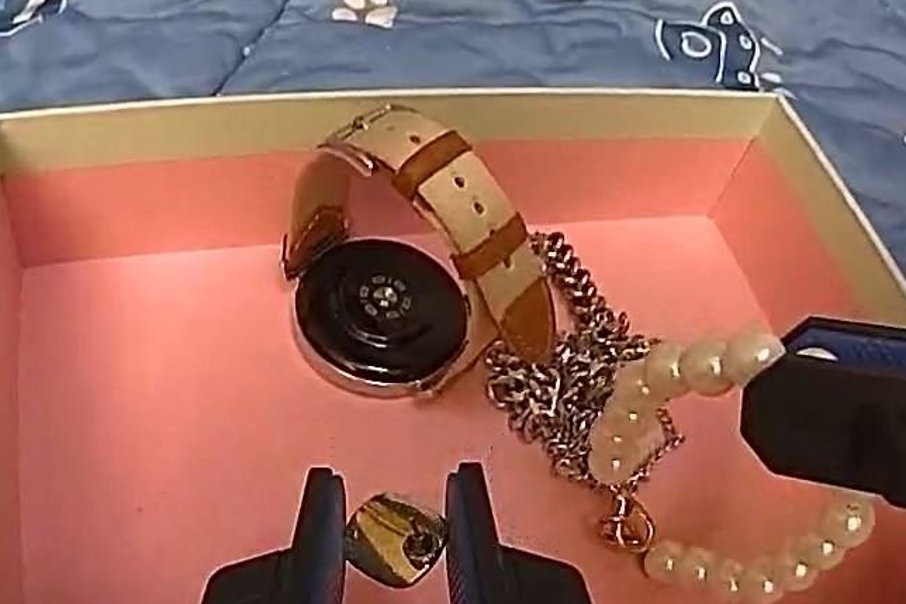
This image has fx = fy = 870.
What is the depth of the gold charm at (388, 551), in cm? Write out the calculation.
True span ≈ 1.4 cm
Edge pixels: (374, 580), (412, 503)
Span in pixels = √((412 - 374)² + (580 - 503)²) = 86 px
Depth = focal length · true span / span in pixels = 870 · 1.4 / 86 = 14.2 cm
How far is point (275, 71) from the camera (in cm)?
24.8
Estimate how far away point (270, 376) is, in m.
0.191
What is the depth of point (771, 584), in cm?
13.7
